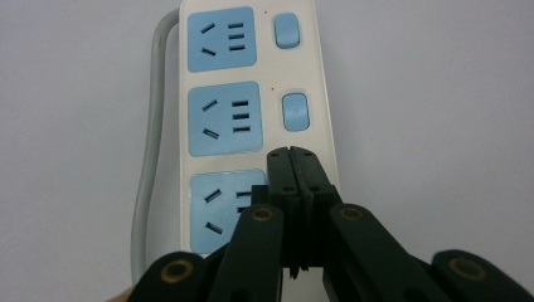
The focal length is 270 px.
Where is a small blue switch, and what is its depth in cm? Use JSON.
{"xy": [286, 22], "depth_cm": 13.5}
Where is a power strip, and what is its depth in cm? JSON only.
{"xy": [255, 110], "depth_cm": 12.7}
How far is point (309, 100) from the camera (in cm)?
12.7
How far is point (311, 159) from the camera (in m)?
0.094
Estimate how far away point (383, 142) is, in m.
0.149
